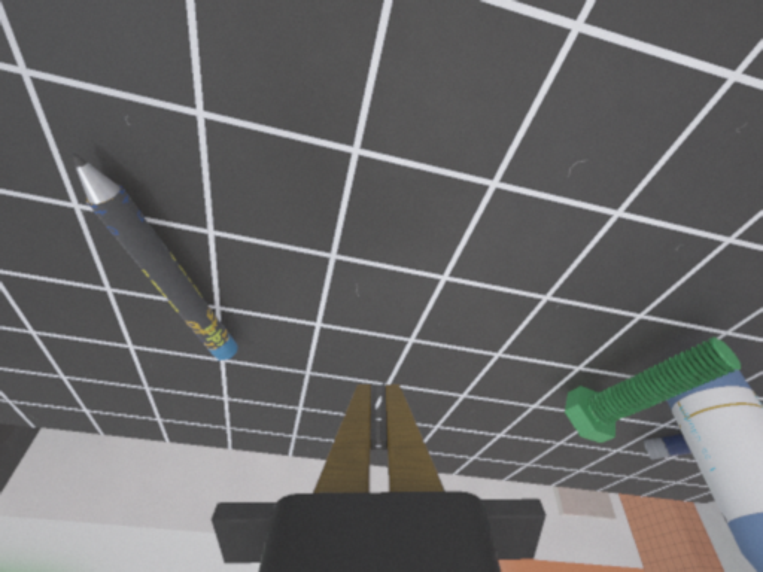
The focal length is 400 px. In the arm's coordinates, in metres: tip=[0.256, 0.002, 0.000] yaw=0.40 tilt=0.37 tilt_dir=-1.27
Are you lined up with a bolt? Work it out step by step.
Bolt: at (647, 389)
Going straight down, the gripper lands at: (381, 298)
Offset right in the image ≈ 0.156 m
Offset up in the image ≈ -0.052 m
Image right, in the arm's axes = (cos(yaw), sin(yaw)) = (cos(0.40), sin(0.40)) = (0.921, 0.389)
Image up, in the arm's axes = (-sin(yaw), cos(yaw)) = (-0.389, 0.921)
Move = offset right × image right + offset up × image up = 0.156 × (0.921, 0.389) + (-0.052) × (-0.389, 0.921) = (0.164, 0.013) m
New position = tip + move = (0.256, 0.002) + (0.164, 0.013) = (0.420, 0.015) m
Distance to move = √(0.164² + 0.013²) = 0.165 m
Lined up (within 0.02 m)? 0.165 ≥ 0.02, so no
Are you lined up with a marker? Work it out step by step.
Marker: at (154, 258)
Going straight down, the gripper lands at: (381, 298)
Offset right in the image ≈ -0.101 m
Offset up in the image ≈ 0.037 m
Image right, in the arm's axes = (cos(yaw), sin(yaw)) = (cos(0.40), sin(0.40)) = (0.921, 0.389)
Image up, in the arm's axes = (-sin(yaw), cos(yaw)) = (-0.389, 0.921)
Move = offset right × image right + offset up × image up = -0.101 × (0.921, 0.389) + 0.037 × (-0.389, 0.921) = (-0.107, -0.005) m
New position = tip + move = (0.256, 0.002) + (-0.107, -0.005) = (0.149, -0.003) m
Distance to move = √((-0.107)² + (-0.005)²) = 0.107 m
Lined up (within 0.02 m)? 0.107 ≥ 0.02, so no
